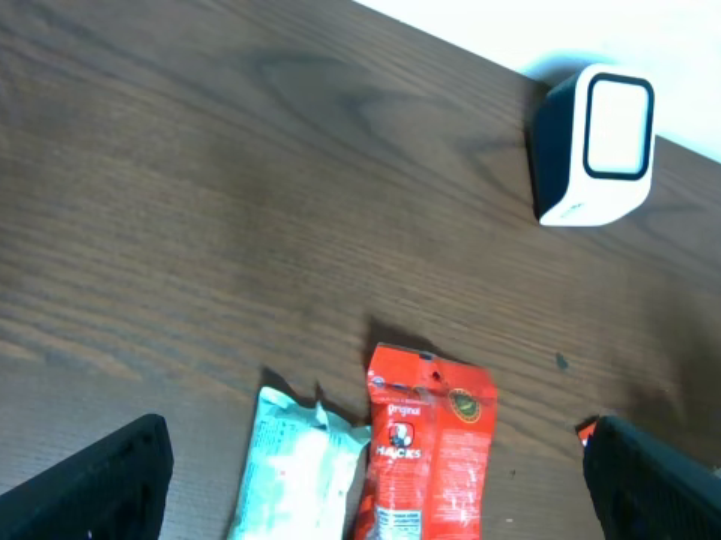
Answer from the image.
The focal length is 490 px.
Which is further off, pixel 227,443 or pixel 316,75? -> pixel 316,75
Give me the depth of pixel 703,102. (in centimetres) -> 46.8
Camera-to-pixel 137,170 range in centimetres? -> 35.1
I want to know how far pixel 714,165 is from the camera. (in centimetres) -> 54.1
